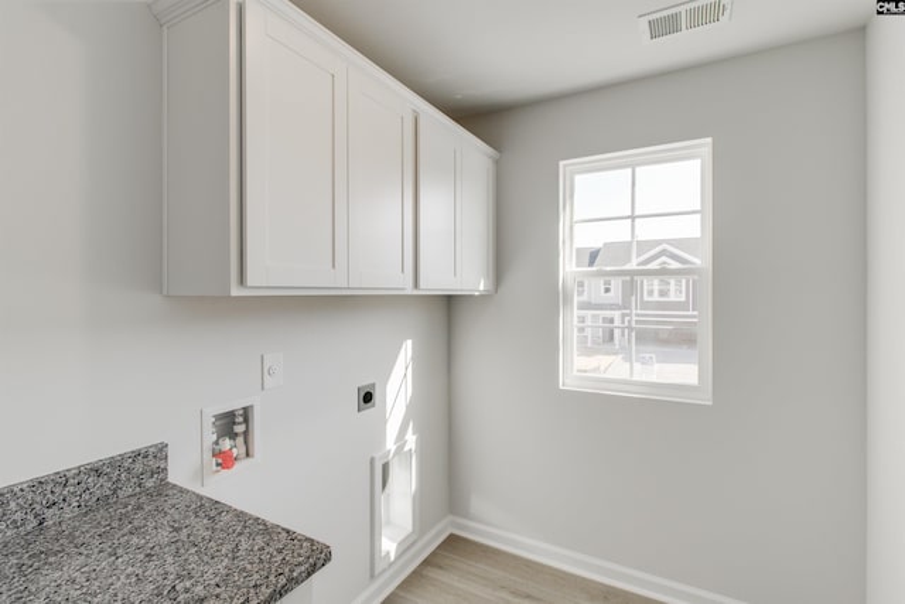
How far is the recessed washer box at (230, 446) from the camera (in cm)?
156.0
